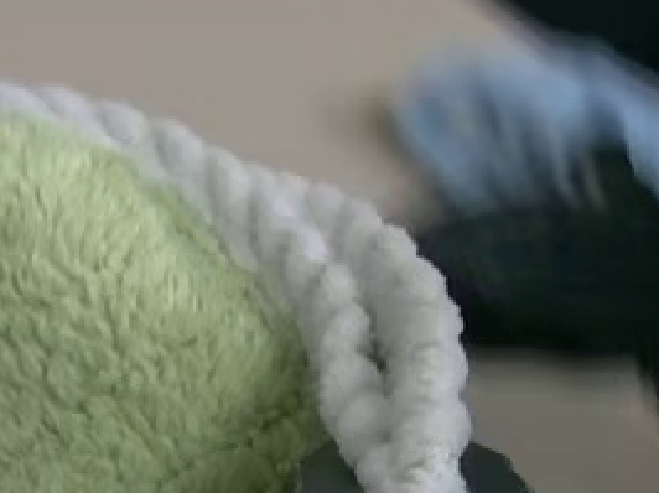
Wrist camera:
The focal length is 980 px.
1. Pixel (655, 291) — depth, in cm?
Pixel (655, 291) sits about 16.9 cm away.
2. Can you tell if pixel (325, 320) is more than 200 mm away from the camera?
nope
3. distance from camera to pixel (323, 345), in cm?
That's 9.3 cm.
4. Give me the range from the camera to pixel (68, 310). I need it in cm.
Its depth is about 10.1 cm.
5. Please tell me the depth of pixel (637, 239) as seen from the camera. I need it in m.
0.174 m or so.
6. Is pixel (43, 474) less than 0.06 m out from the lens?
nope
